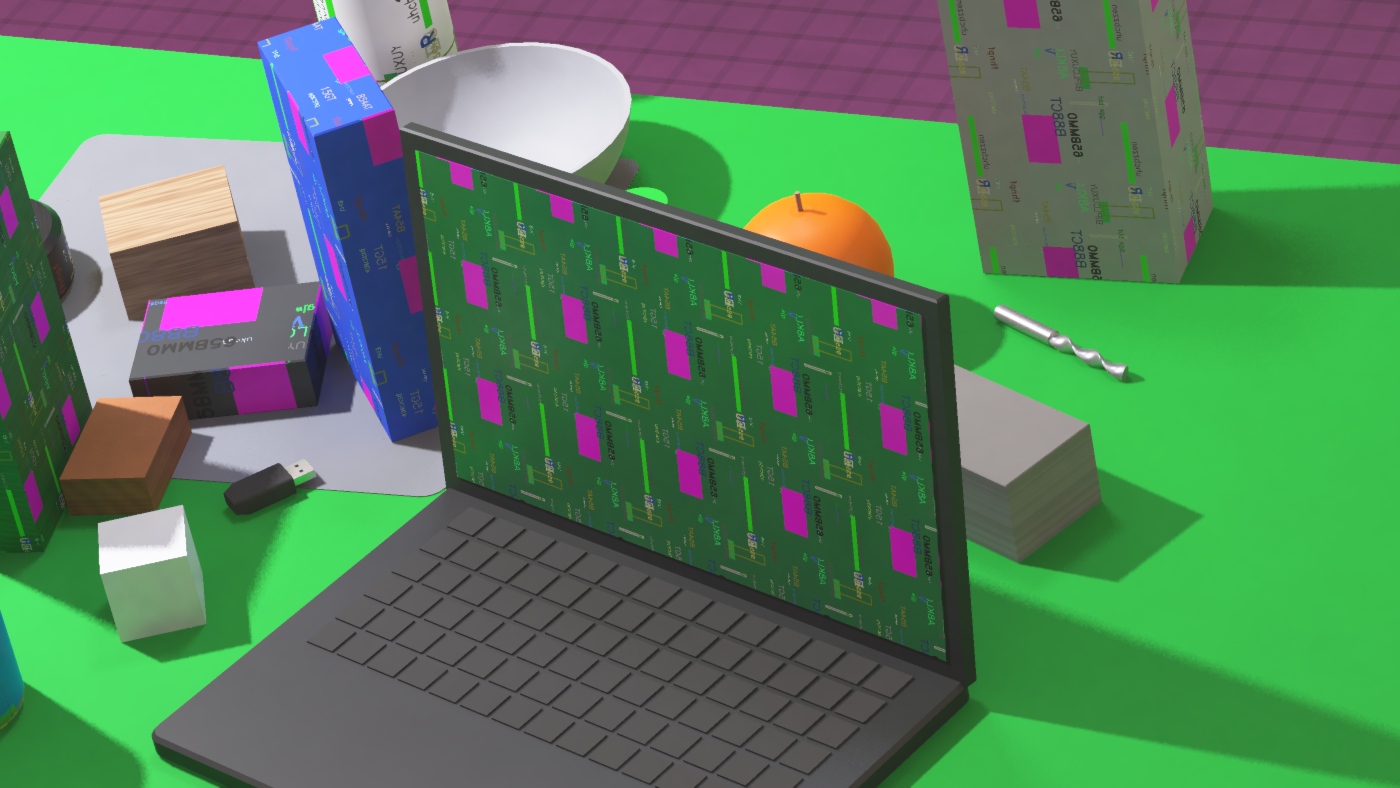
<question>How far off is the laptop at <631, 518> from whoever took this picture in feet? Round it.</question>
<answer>7 ft</answer>
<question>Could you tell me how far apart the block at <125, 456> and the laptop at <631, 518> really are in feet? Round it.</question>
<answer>1 ft</answer>
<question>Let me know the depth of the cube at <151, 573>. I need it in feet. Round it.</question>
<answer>7 ft</answer>
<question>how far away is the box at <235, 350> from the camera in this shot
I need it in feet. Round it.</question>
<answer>8 ft</answer>
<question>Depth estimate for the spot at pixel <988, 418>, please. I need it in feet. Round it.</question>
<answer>7 ft</answer>
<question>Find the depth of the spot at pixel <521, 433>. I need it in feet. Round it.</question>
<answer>7 ft</answer>
